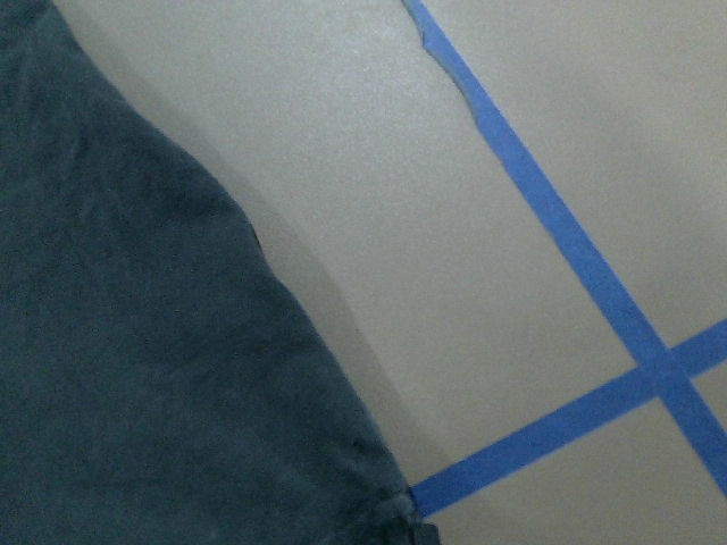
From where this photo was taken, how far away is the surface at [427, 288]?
7.1 inches

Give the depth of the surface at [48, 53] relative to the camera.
9.4 inches

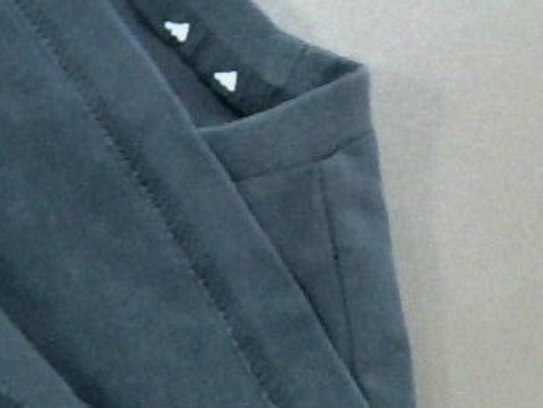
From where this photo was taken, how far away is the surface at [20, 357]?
7.7 inches

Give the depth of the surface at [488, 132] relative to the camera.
8.7 inches

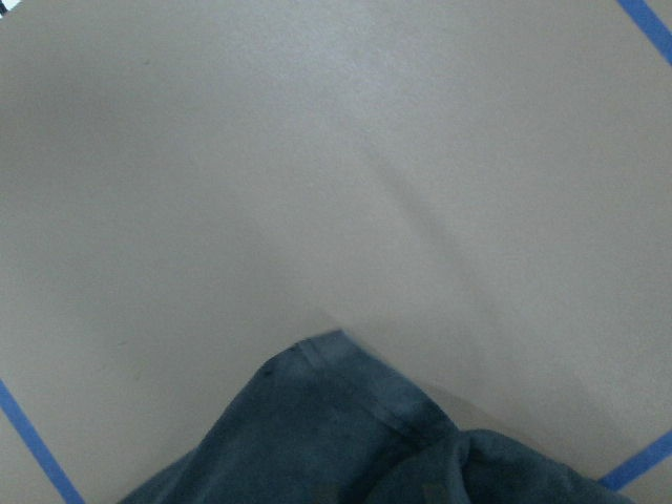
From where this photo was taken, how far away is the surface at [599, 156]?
9.9 inches

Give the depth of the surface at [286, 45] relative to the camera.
10.8 inches

